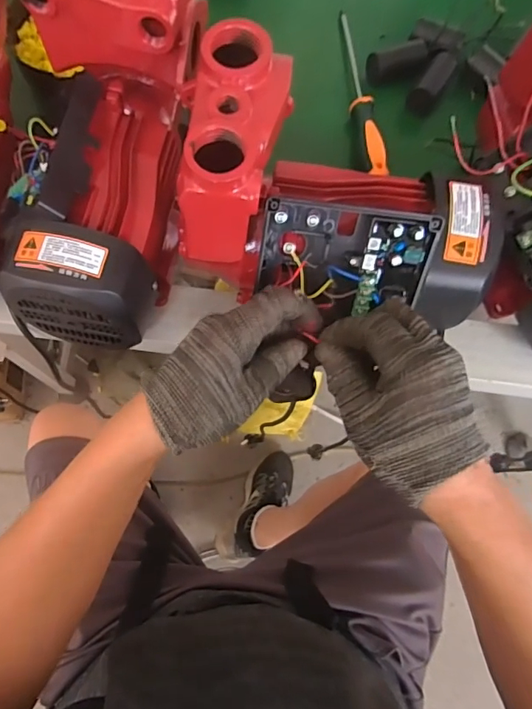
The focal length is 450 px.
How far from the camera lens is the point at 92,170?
1.145ft

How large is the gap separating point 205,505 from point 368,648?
66.8 cm

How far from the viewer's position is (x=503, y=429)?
124.0cm

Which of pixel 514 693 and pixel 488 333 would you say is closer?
pixel 514 693

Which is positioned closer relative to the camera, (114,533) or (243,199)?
(243,199)

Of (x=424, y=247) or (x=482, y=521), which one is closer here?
(x=482, y=521)

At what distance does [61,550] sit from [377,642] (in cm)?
37.8

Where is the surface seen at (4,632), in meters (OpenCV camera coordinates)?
(-0.168, 0.179, 0.256)

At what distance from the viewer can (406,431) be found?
29.0cm

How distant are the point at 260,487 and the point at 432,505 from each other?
795 mm

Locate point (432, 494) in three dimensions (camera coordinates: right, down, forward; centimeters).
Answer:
(10.3, 9.1, 29.7)

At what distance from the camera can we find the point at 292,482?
43.97 inches

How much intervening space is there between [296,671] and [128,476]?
0.179 meters

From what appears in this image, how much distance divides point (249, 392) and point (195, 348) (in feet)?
0.154

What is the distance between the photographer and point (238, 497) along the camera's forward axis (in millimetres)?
1111

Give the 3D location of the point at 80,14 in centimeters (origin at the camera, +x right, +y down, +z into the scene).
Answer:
(-13.5, -24.2, 32.7)

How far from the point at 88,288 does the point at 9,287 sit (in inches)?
2.56

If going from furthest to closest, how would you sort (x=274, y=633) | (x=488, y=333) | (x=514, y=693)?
(x=488, y=333) > (x=274, y=633) > (x=514, y=693)

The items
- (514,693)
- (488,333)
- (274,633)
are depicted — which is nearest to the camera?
(514,693)

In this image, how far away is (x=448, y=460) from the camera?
0.939ft

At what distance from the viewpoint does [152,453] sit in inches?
11.64

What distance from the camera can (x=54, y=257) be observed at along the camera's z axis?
31.7 cm

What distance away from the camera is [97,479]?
0.284 metres
